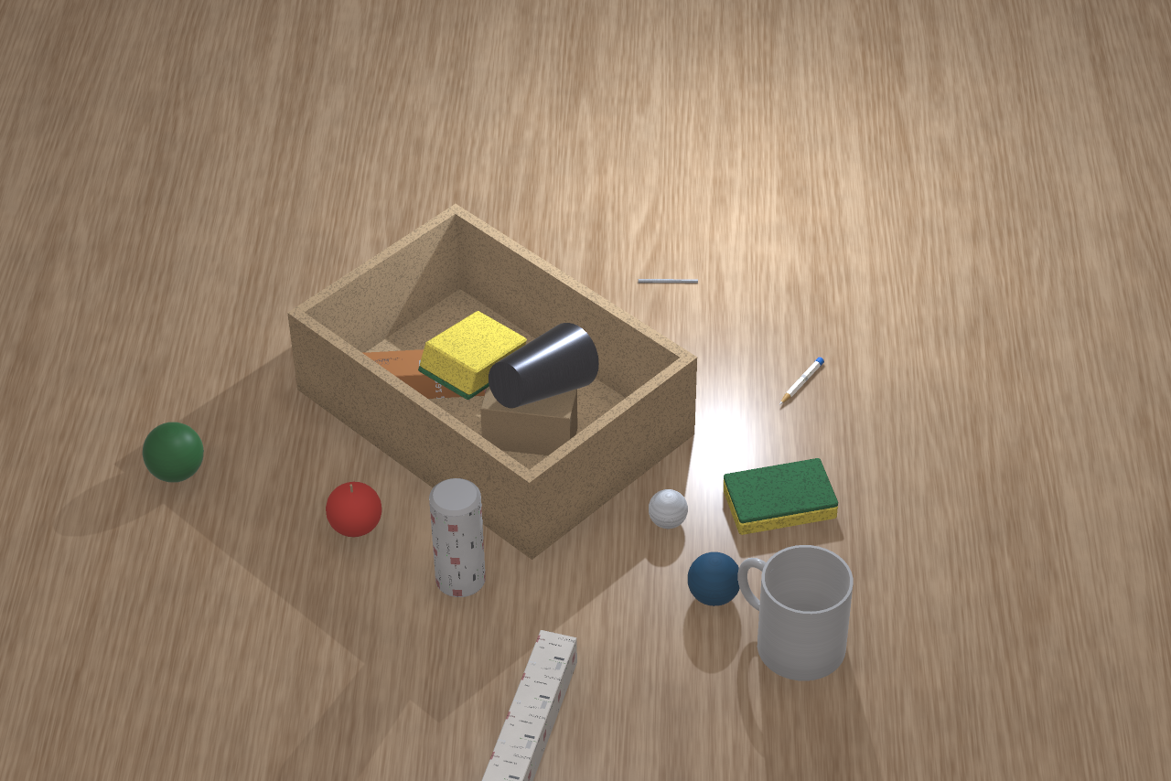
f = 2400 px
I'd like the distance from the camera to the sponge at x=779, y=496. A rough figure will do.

~2.6m

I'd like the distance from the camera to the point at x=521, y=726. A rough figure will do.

~2.4m

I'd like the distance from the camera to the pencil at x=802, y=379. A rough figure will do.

~2.7m

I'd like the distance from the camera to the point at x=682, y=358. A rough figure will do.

~2.6m

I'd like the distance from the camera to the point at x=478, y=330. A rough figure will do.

~2.7m

